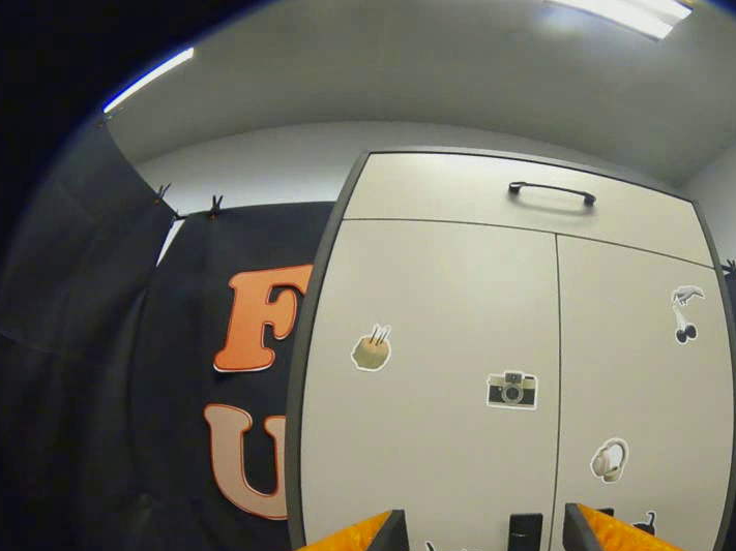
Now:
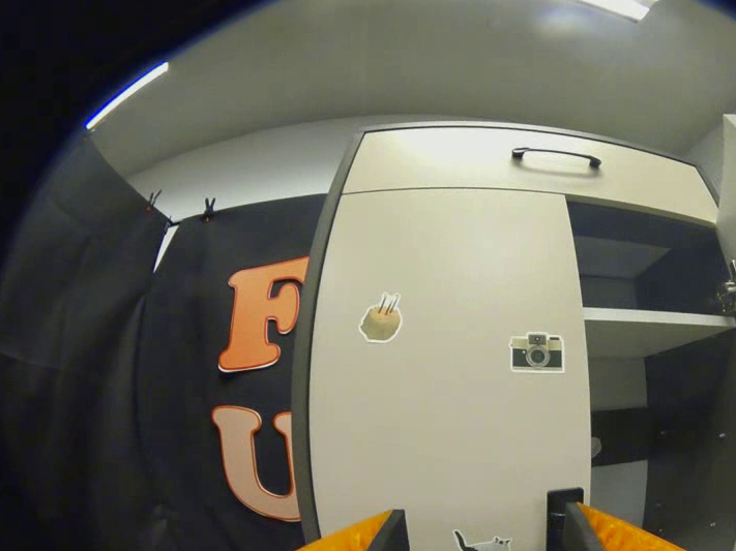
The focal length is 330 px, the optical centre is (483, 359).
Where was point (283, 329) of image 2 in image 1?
[278, 334]
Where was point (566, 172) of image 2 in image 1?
[560, 209]
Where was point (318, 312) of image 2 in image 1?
[314, 335]
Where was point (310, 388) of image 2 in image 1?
[303, 407]
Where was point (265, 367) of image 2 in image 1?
[259, 370]
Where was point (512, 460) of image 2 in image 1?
[482, 484]
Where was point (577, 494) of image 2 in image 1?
[536, 519]
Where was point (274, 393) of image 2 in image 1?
[266, 396]
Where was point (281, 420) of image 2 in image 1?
[271, 423]
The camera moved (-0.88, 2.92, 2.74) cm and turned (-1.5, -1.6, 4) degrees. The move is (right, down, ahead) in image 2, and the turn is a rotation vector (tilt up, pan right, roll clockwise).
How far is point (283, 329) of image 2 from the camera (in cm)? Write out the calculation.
Same point in image 1: (278, 334)
Lens distortion: too large to triangulate
Estimated depth ≈ 65.9 cm
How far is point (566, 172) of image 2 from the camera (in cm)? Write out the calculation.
Same point in image 1: (560, 209)
Lens distortion: too large to triangulate
Estimated depth ≈ 33.9 cm
